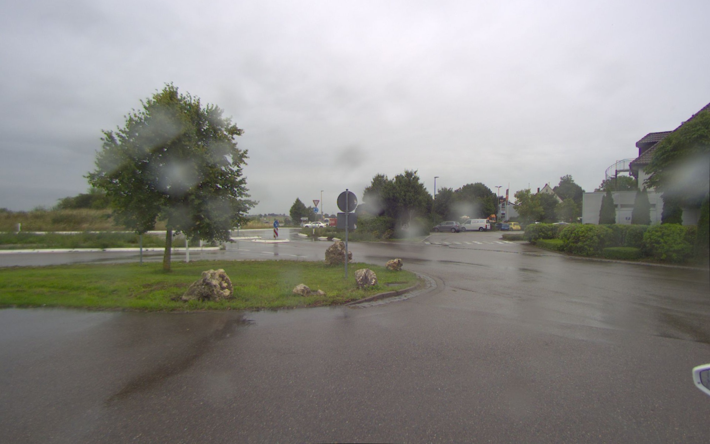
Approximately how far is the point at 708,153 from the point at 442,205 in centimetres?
4136

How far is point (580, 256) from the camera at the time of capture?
1968 centimetres

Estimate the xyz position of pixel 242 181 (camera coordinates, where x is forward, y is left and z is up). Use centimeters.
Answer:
(1220, 385, 139)

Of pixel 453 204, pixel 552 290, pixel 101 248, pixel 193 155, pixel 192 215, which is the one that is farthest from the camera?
pixel 453 204

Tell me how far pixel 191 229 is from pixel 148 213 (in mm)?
1440

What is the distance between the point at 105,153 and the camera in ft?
34.5

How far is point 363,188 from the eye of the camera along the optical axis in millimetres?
41816

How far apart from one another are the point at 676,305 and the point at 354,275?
21.2 ft

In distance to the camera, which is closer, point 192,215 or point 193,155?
point 193,155

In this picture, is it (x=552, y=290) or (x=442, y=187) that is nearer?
(x=552, y=290)

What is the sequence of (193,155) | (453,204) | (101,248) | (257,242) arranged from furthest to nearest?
(453,204) → (257,242) → (101,248) → (193,155)

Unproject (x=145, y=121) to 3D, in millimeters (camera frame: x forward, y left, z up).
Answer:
(9747, 5690, 2658)

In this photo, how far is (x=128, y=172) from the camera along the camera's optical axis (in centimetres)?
1032

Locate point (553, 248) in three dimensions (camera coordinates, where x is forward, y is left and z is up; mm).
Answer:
(21535, -11595, -1365)

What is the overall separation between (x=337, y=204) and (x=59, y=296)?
653 centimetres

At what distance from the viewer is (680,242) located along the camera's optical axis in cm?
1672

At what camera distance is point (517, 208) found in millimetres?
31165

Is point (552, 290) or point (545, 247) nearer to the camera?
point (552, 290)

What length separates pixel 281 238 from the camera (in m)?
30.6

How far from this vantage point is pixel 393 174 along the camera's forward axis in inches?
1450

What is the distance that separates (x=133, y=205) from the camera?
11716mm

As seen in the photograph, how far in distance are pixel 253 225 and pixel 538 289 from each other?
1853 inches

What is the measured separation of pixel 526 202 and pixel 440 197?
1102 inches
